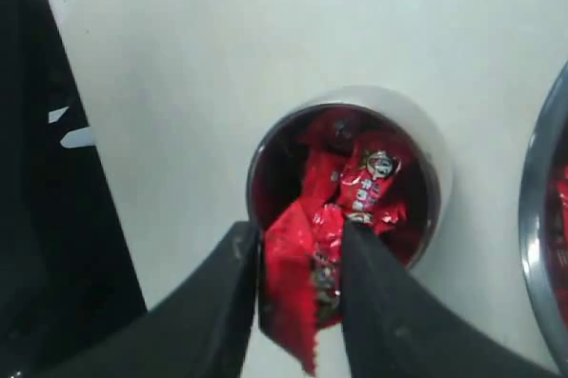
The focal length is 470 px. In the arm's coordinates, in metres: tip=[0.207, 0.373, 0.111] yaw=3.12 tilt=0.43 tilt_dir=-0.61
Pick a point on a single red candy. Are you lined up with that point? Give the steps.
Single red candy: at (289, 288)
Spot straight below the gripper: (301, 254)
Offset right in the image ≈ 0.002 m
Offset up in the image ≈ -0.003 m
Image right, in the arm's axes = (cos(yaw), sin(yaw)) = (cos(3.12), sin(3.12)) = (-1.000, 0.022)
Image up, in the arm's axes = (-sin(yaw), cos(yaw)) = (-0.022, -1.000)
Move = offset right × image right + offset up × image up = 0.002 × (-1.000, 0.022) + (-0.003) × (-0.022, -1.000) = (-0.002, 0.003) m
New position = tip + move = (0.207, 0.373) + (-0.002, 0.003) = (0.205, 0.376) m
Length of the move = √((-0.002)² + 0.003²) = 0.004 m
Lined up (within 0.02 m)? 0.004 < 0.02, so yes
